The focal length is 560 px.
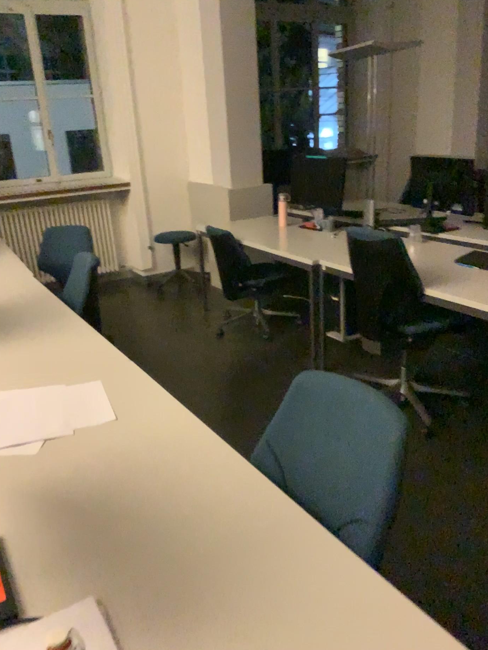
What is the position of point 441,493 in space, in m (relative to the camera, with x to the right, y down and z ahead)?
(0.82, 0.70, 2.34)

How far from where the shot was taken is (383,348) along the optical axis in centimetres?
297

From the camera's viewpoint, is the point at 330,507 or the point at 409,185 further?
the point at 409,185

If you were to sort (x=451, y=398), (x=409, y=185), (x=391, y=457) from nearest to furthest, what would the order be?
(x=391, y=457)
(x=451, y=398)
(x=409, y=185)

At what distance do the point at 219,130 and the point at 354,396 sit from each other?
4082mm

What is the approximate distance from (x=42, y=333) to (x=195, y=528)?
1.44 m

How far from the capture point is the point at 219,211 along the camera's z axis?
4.94 metres

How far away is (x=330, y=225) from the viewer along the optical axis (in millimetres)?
4363

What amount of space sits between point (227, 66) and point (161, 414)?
12.9 feet

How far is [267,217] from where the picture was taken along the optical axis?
186 inches

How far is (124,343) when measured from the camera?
13.4 feet

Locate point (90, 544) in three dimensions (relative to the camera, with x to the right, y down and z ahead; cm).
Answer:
(-30, 43, 112)

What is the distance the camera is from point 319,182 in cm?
416

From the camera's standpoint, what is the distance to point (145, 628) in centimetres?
93

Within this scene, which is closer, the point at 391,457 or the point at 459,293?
the point at 391,457

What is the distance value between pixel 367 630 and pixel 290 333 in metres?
3.35

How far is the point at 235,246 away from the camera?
4.21 metres

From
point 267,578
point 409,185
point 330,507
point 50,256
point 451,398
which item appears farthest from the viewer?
point 50,256

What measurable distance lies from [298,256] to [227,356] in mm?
877

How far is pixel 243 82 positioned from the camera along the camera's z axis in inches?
192

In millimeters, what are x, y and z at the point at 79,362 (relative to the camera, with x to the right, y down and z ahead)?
(-582, 131, 1996)

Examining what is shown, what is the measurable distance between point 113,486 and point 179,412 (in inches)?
13.9

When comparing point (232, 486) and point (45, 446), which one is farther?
point (45, 446)
